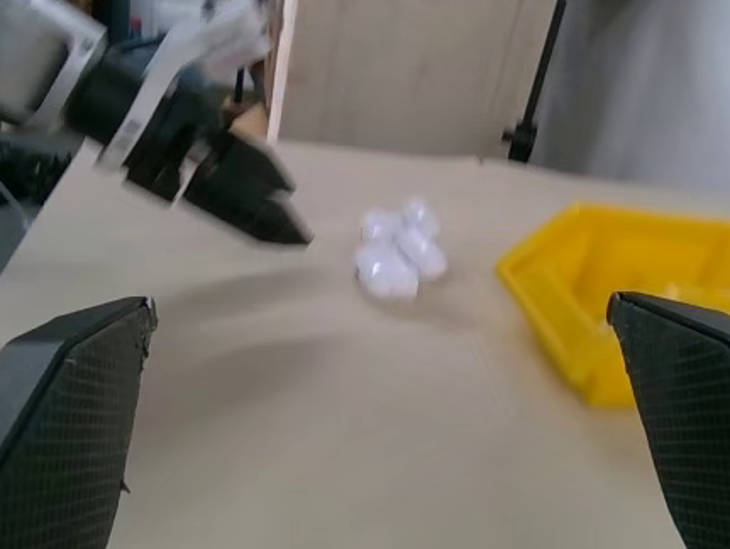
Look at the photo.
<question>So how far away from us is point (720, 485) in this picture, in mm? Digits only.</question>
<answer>75</answer>
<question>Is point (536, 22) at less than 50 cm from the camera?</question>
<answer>No</answer>
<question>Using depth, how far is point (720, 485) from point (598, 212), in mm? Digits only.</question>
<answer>367</answer>
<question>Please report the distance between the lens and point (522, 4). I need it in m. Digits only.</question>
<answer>0.988</answer>
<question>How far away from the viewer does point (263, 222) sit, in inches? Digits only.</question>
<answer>14.6</answer>
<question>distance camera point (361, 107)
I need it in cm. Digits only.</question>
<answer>103.1</answer>
